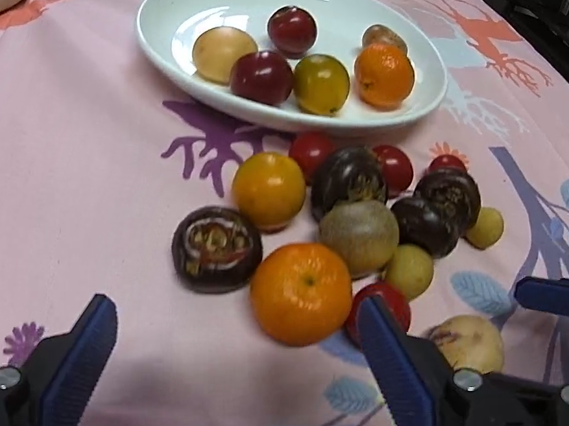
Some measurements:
how wide would u say the big orange at pixel (269,187) is
Report lengths in mm. Tell me briefly.
Answer:
Roughly 37 mm.
Measured side to side, is the orange fruit at pixel (302,295) larger than 30 mm?
Answer:
Yes
Distance from the big orange at pixel (269,187) to the orange fruit at pixel (302,295)? Report lengths in mm. Tell me briefly.
Answer:
About 59 mm.
How far away does the big orange at pixel (269,187) sit from the point where this was shot? Report lengths in mm. Tell me briefly.
Answer:
The camera is 193 mm from the big orange at pixel (269,187).
